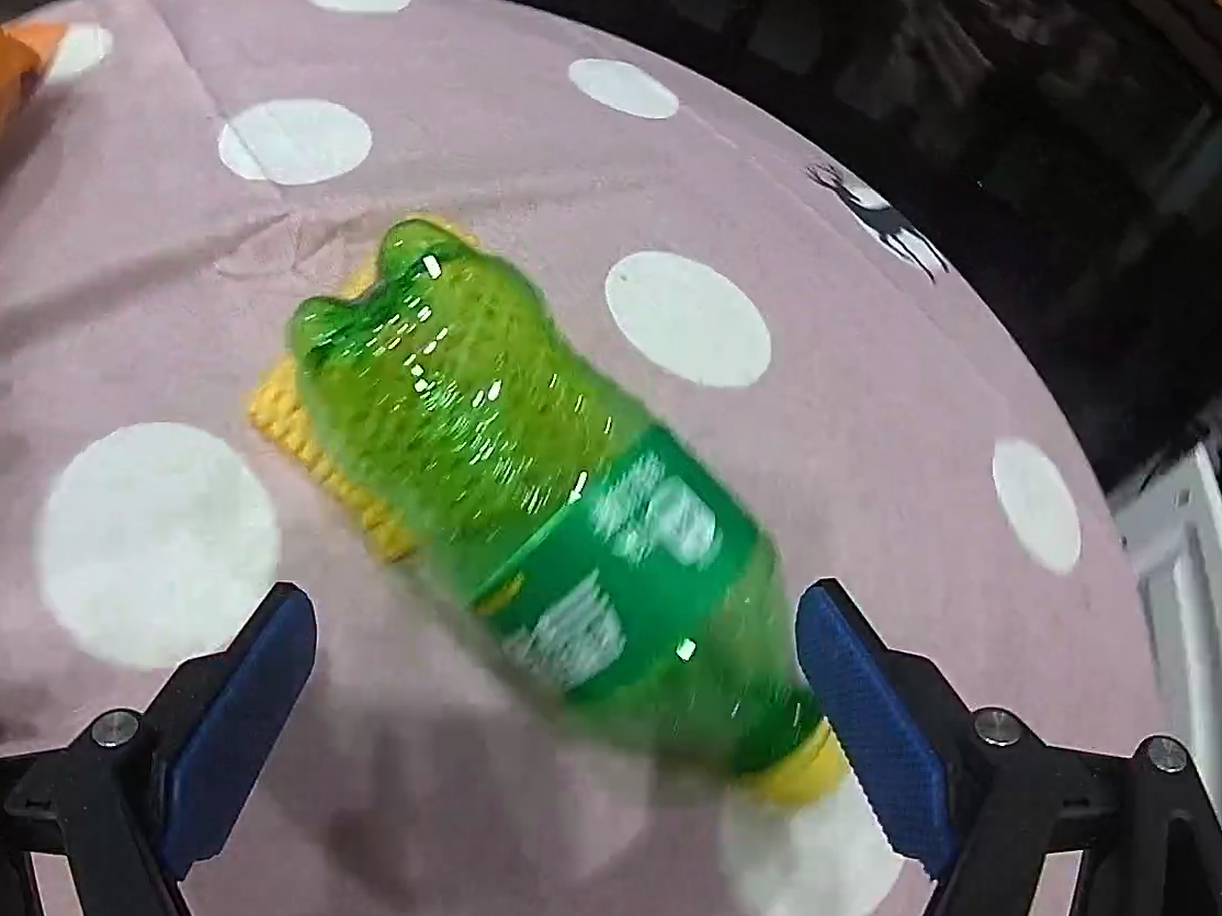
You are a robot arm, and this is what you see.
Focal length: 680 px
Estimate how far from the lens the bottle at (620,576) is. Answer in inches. 4.7 inches
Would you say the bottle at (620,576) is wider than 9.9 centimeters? no
